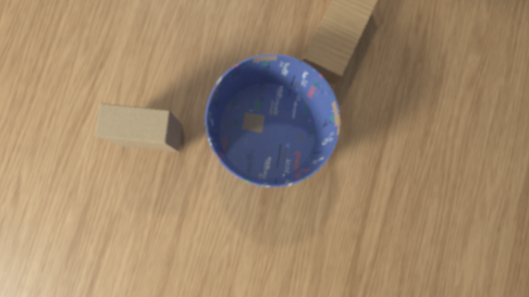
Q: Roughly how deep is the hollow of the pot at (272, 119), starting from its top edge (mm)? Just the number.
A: 71
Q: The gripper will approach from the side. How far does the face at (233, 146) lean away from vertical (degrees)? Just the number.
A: 90
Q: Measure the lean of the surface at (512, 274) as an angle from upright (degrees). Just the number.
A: 90
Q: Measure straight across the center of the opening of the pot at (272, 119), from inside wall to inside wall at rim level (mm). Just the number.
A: 117
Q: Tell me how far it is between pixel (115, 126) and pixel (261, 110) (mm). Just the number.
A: 156
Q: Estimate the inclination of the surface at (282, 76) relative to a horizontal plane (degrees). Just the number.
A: 80
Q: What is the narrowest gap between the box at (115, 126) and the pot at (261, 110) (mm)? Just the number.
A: 30
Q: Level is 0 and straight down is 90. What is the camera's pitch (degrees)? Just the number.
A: 84
